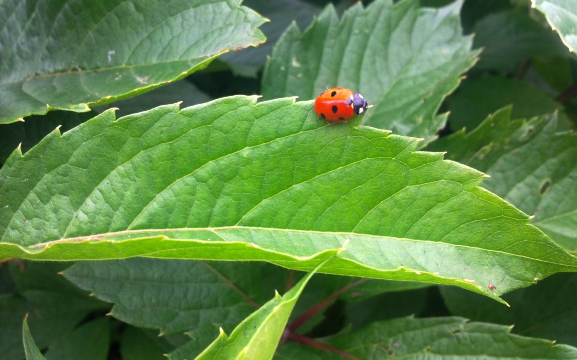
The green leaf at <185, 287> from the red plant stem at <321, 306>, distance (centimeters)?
Approximately 2.5 centimeters.
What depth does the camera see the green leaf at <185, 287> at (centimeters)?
Maybe 9.0 centimeters.
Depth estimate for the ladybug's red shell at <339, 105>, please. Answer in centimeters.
Its depth is about 8.1 centimeters.
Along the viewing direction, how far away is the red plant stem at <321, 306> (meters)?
Roughly 0.099 meters.
